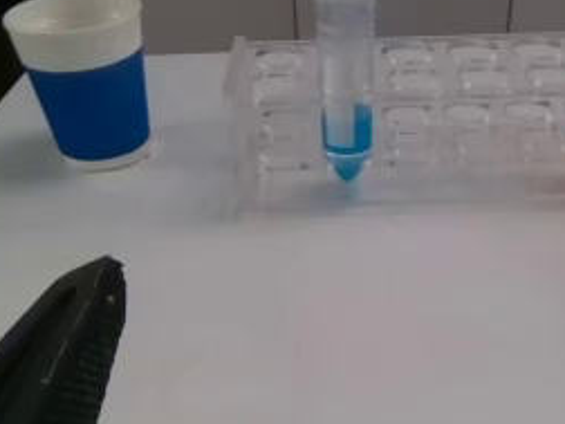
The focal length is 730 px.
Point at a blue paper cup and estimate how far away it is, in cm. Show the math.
Position in the image: (104, 120)
Edge pixels: (32, 84), (144, 75)
Apparent span = √((144 − 32)² + (84 − 75)²) = 112 px
Real span ≈ 6.4 cm
Distance = focal length × real span / apparent span = 730 × 6.4 / 112 = 41.7 cm
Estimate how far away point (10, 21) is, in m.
0.41
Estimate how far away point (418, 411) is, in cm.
30.1
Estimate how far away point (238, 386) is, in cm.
31.4
